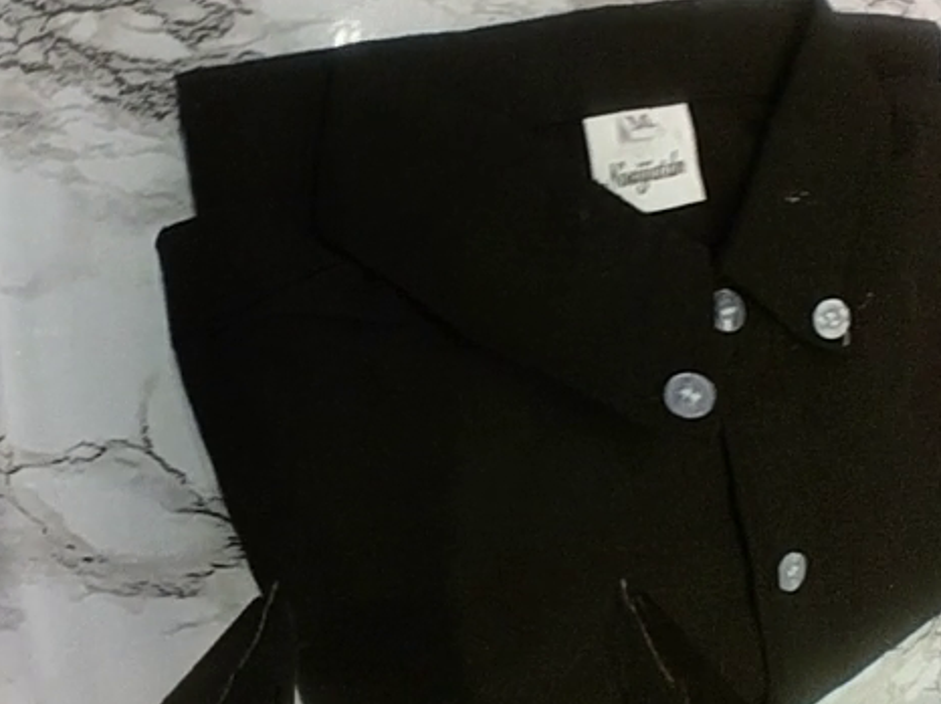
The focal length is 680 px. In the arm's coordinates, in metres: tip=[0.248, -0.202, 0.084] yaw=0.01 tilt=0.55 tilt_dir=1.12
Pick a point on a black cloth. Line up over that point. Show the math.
Black cloth: at (435, 331)
Going straight down, the gripper lands at: (390, 530)
Gap right in the picture ≈ 0.010 m
Gap up in the picture ≈ 0.044 m
Picture right, in the arm's axes = (cos(yaw), sin(yaw)) = (cos(0.01), sin(0.01)) = (1.000, 0.010)
Picture up, in the arm's axes = (-sin(yaw), cos(yaw)) = (-0.010, 1.000)
Move = gap right · picture right + gap up · picture up = 0.010 · (1.000, 0.010) + 0.044 · (-0.010, 1.000) = (0.010, 0.044) m
Goal = tip + move = (0.248, -0.202) + (0.010, 0.044) = (0.258, -0.158) m
Distance to move = √(0.010² + 0.044²) = 0.045 m
Lined up before the move (within 0.02 m)? 0.045 ≥ 0.02, so no
